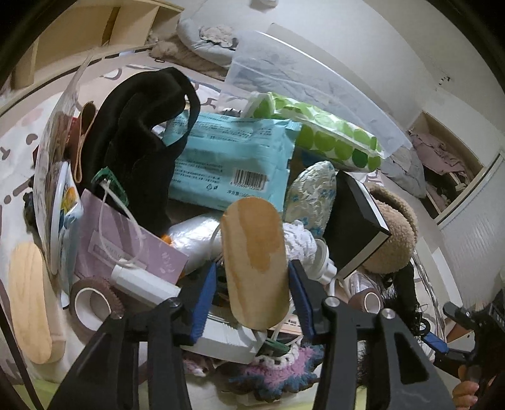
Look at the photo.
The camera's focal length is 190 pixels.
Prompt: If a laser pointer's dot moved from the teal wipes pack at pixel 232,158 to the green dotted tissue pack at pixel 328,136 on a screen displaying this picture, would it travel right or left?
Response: right

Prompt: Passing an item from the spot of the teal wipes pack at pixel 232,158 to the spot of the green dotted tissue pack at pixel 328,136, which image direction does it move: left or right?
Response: right

